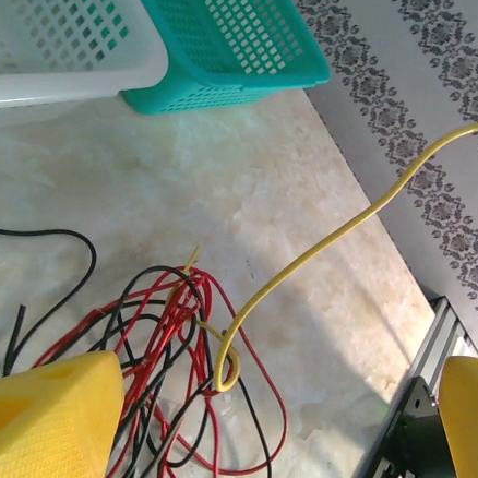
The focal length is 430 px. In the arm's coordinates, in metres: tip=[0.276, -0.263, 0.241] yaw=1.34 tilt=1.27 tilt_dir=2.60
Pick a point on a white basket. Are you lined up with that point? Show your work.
White basket: at (36, 30)
Going straight down, the gripper lands: left of the picture
Gap right in the picture ≈ -0.088 m (as if seen from straight overhead; perspective puts the point's pixel right of the landing spot)
Gap up in the picture ≈ 0.295 m
Picture right, in the arm's axes = (cos(yaw), sin(yaw)) = (cos(1.34), sin(1.34)) = (0.229, 0.973)
Picture up, in the arm's axes = (-sin(yaw), cos(yaw)) = (-0.973, 0.229)
Move = gap right · picture right + gap up · picture up = -0.088 · (0.229, 0.973) + 0.295 · (-0.973, 0.229) = (-0.307, -0.018) m
New position = tip + move = (0.276, -0.263) + (-0.307, -0.018) = (-0.031, -0.281) m
Distance to move = √((-0.307)² + (-0.018)²) = 0.308 m
Lined up (within 0.02 m)? 0.308 ≥ 0.02, so no
